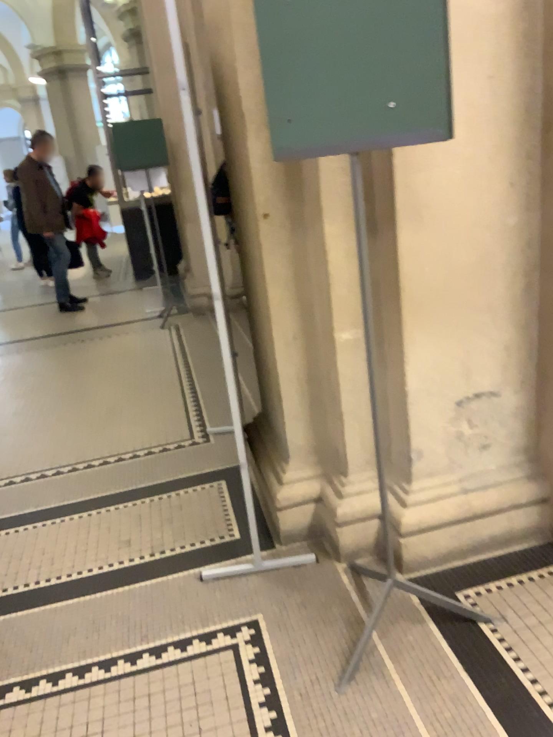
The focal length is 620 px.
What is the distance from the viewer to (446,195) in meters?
1.88

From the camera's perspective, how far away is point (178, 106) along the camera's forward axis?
1812 millimetres

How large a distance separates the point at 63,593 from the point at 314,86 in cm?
193

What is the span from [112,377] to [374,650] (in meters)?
3.28

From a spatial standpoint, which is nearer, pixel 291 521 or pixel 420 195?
pixel 420 195

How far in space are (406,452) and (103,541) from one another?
1331mm

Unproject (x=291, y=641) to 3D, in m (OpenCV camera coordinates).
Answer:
(0.04, 0.86, 1.93)

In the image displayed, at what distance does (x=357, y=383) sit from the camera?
2131 millimetres

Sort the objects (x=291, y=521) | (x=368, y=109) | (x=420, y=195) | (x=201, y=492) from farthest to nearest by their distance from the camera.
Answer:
(x=201, y=492), (x=291, y=521), (x=420, y=195), (x=368, y=109)

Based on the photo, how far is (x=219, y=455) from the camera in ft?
10.6

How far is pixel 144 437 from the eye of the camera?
3.55m

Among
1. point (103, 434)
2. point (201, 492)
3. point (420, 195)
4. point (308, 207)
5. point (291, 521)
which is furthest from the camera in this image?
point (103, 434)

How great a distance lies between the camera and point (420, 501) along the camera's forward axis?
2145 millimetres

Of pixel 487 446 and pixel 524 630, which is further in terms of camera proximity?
pixel 487 446

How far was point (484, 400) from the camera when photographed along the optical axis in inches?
83.7

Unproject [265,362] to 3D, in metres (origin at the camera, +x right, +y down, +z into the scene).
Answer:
(-0.05, -0.01, 2.38)

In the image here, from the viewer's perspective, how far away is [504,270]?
200 cm

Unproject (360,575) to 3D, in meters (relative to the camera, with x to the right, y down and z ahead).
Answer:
(0.29, 0.74, 2.19)

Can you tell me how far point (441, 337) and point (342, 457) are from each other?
1.97 feet

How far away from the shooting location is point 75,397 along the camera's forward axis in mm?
4316

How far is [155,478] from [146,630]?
3.49ft

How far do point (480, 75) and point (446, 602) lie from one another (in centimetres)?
159
